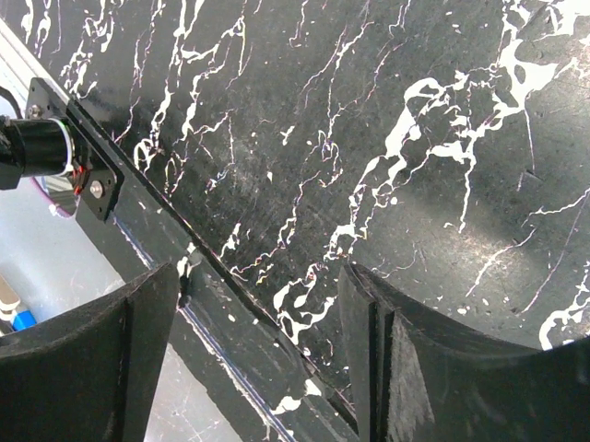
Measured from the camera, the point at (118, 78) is 39 centimeters away.
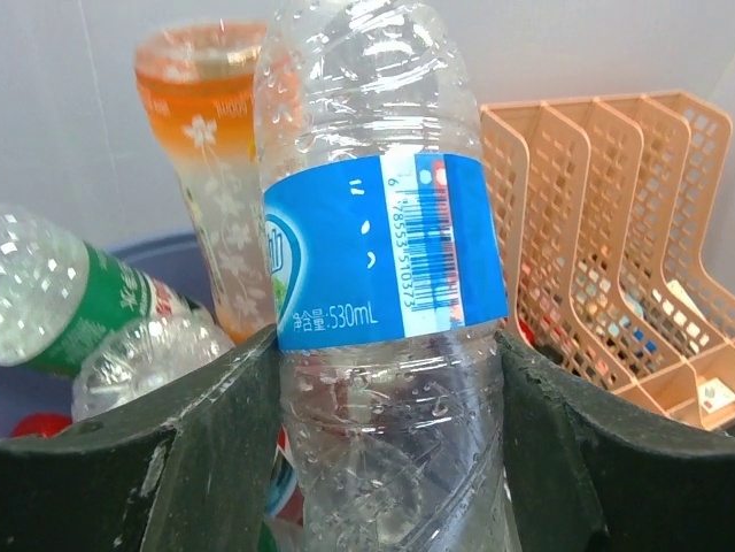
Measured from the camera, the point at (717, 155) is 60 centimeters away.
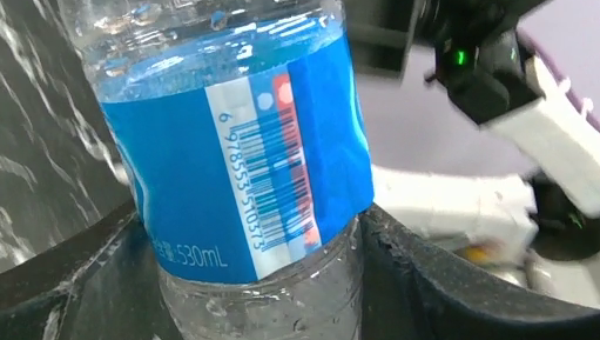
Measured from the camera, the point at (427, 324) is 8 centimeters away.
